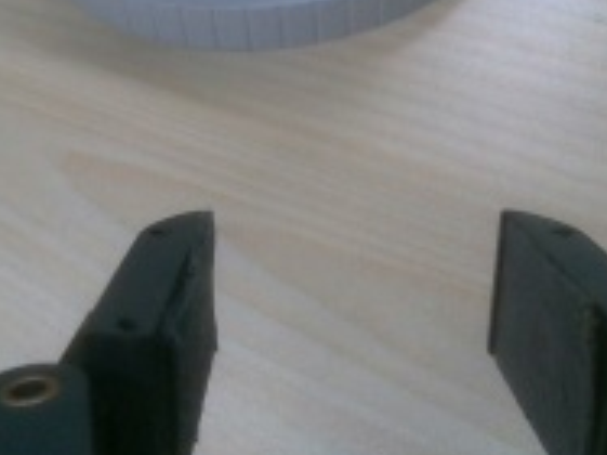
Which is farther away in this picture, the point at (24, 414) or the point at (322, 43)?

the point at (322, 43)

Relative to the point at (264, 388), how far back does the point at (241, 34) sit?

0.059 m

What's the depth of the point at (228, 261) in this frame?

0.173 m

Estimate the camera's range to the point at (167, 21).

0.213 m

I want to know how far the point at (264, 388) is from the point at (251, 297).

0.023 m

